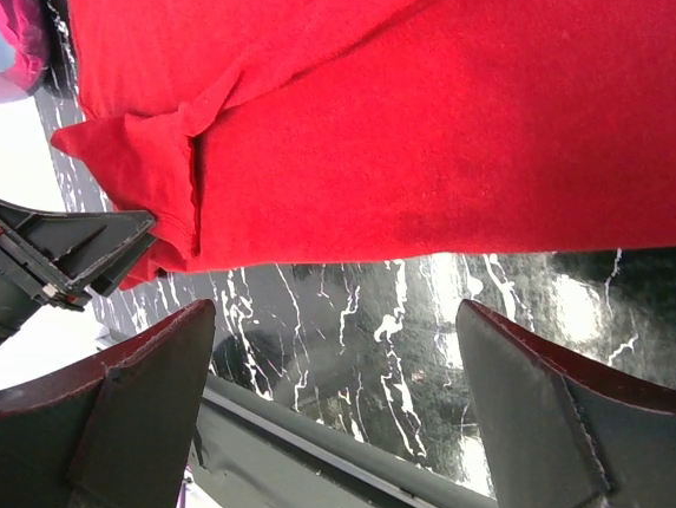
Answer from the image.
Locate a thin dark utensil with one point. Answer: This photo doesn't show any thin dark utensil.
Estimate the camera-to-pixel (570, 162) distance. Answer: 5.6 inches, roughly.
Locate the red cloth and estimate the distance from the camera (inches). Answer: (430, 117), 7.0 inches
